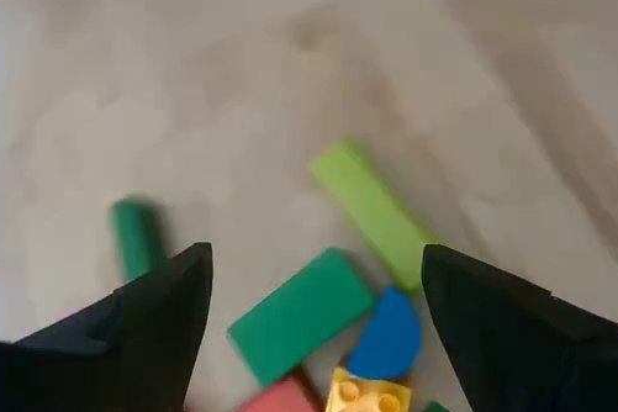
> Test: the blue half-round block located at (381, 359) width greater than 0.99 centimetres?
Yes
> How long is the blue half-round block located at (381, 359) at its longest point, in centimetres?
3.4 centimetres
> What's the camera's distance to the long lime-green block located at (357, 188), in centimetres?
18.4 centimetres
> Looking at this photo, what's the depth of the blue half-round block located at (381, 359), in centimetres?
16.1 centimetres
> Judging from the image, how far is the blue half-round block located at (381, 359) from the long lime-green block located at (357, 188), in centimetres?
7.4 centimetres
